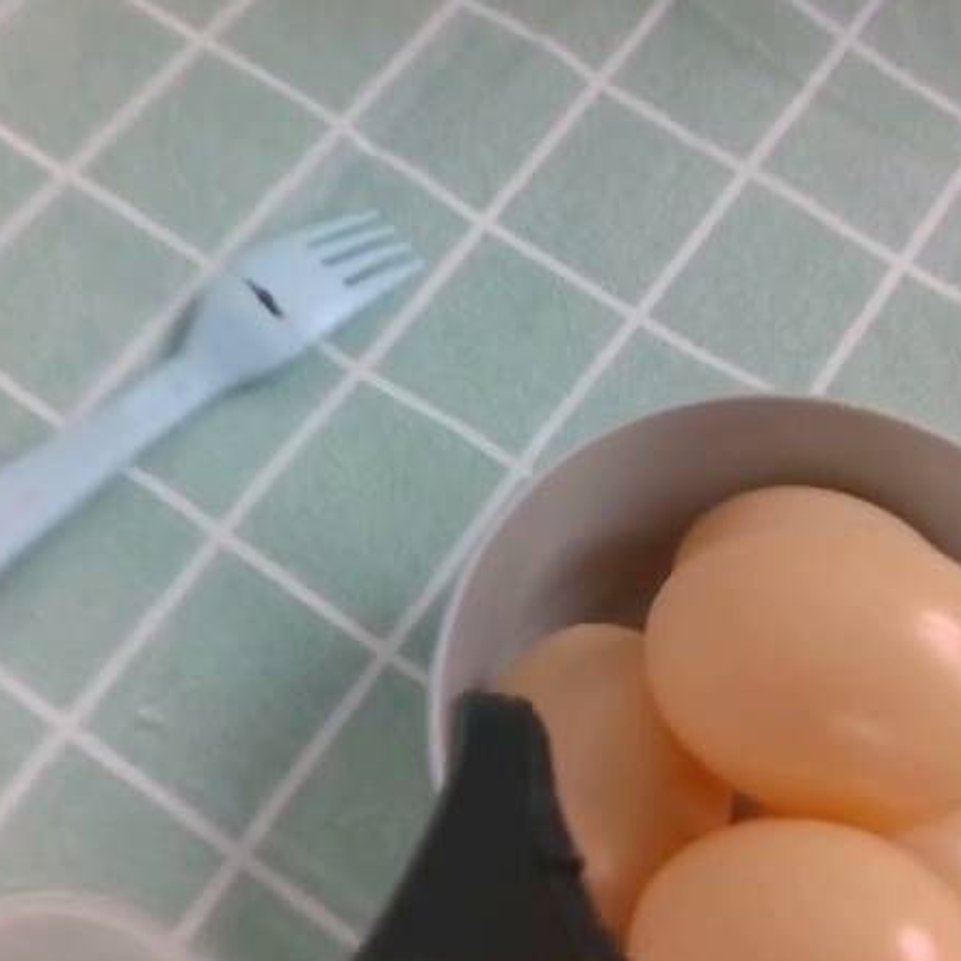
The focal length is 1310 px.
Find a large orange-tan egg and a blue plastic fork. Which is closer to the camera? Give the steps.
Large orange-tan egg: pixel (832, 665), depth ≈ 18.8 cm
Blue plastic fork: pixel (295, 286), depth ≈ 27.6 cm
Compare the depths: 18.8 < 27.6
Closer: large orange-tan egg
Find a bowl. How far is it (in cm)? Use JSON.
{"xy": [87, 951], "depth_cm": 23.0}
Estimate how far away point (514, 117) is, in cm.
31.2
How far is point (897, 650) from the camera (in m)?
0.187
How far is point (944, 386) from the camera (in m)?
0.284
